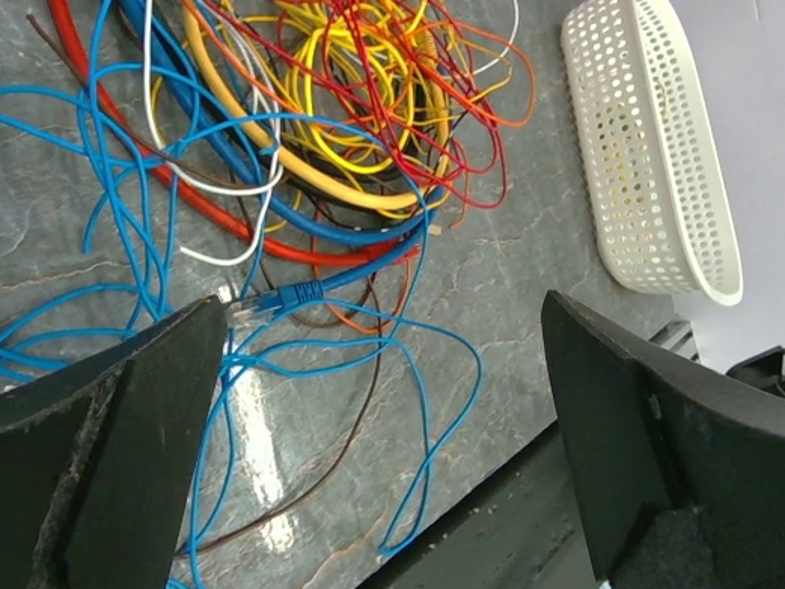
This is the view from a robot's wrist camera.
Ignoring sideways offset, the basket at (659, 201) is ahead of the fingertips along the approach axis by 273 mm.
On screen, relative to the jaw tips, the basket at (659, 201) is higher.
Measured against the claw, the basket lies right.
